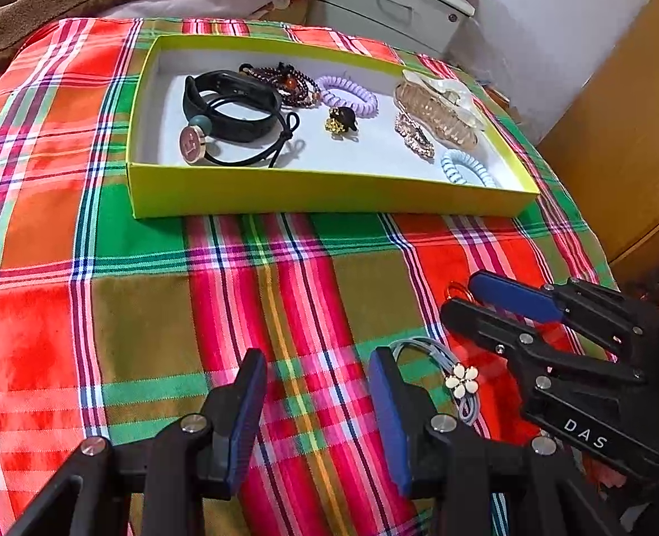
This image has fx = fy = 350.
The picture puts the point at (x=443, y=130) at a depth of 26.1 cm.
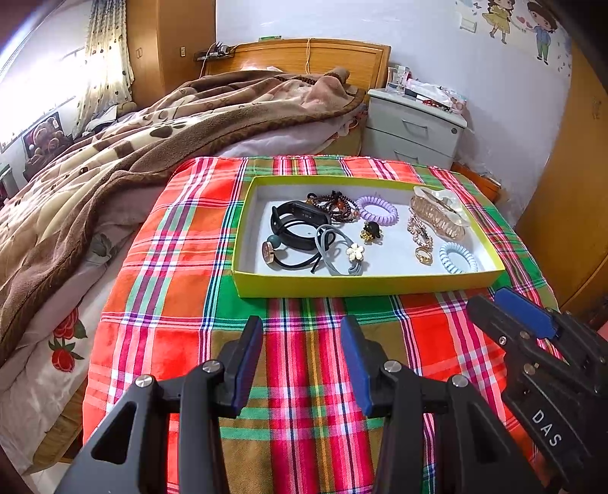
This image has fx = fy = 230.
The picture puts the point at (x=371, y=82) at a depth of 91.2 cm.
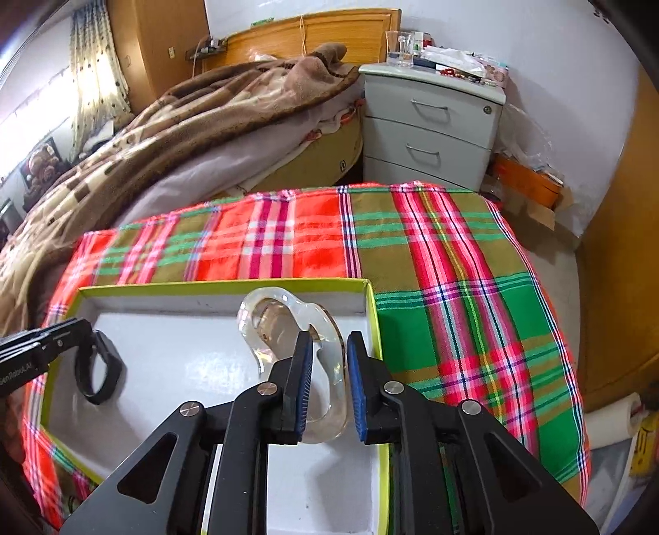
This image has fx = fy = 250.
The picture puts the point at (x=320, y=82) at a depth of 54.6 cm.
